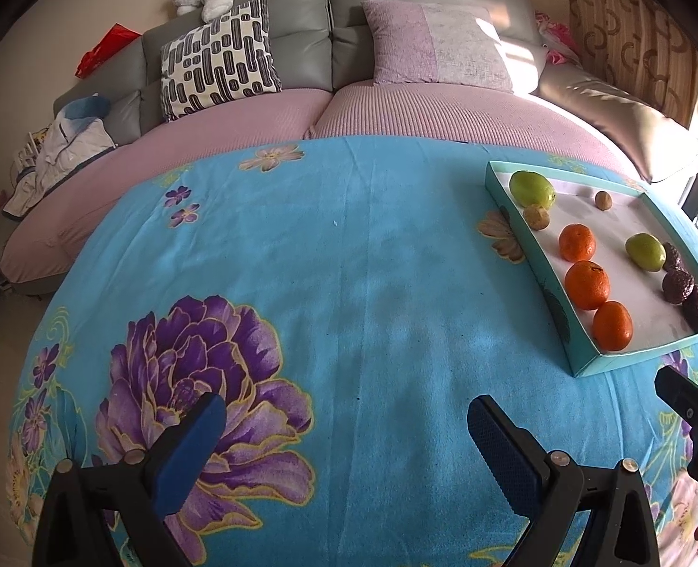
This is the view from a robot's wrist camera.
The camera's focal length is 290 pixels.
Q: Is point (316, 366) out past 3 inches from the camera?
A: Yes
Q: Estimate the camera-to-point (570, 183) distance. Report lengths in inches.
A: 10.5 inches
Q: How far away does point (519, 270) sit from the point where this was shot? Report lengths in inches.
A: 8.1 inches
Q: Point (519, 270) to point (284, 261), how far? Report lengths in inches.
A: 7.5 inches
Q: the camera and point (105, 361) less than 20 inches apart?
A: Yes
